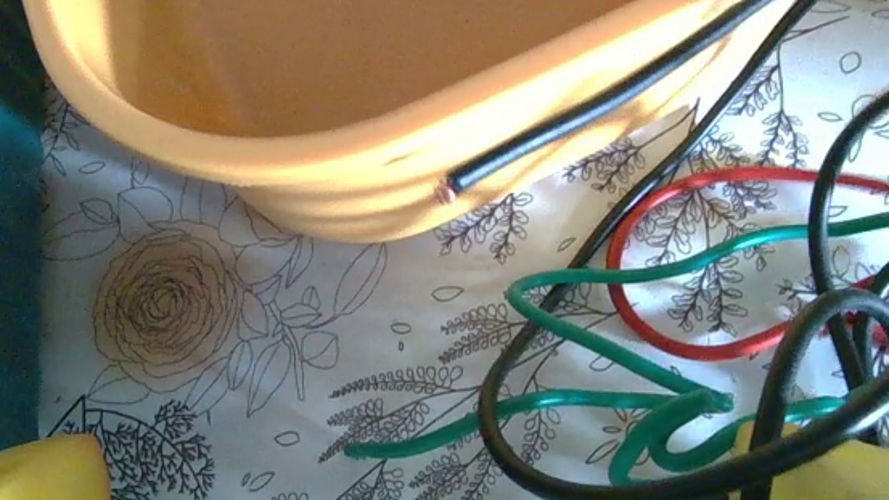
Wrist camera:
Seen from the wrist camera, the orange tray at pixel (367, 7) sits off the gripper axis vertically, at 0.053 m up.
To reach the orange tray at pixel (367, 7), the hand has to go left.
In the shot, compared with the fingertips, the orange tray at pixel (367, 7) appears higher.
